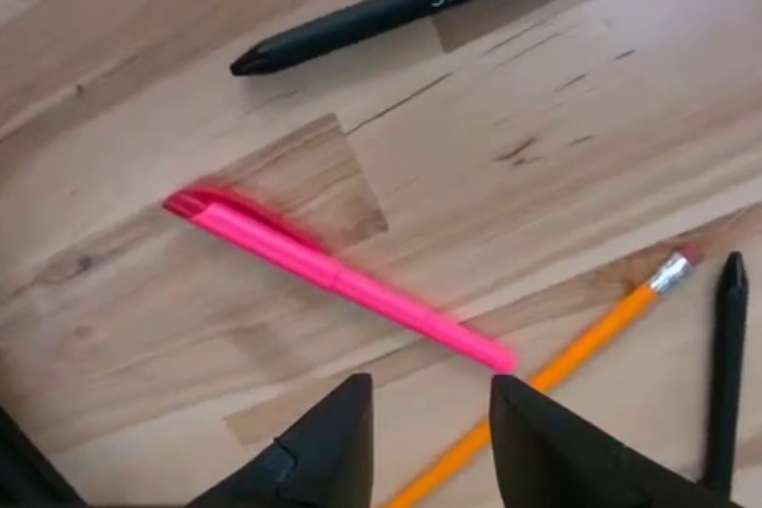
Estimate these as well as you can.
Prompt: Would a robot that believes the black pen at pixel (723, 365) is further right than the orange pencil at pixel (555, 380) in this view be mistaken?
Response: no

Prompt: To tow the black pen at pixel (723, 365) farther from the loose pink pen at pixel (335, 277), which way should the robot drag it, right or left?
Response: right

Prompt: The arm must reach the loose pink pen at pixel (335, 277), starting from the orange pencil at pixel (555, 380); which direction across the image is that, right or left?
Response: left

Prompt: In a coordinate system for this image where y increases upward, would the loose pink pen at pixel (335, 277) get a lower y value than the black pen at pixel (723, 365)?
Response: no

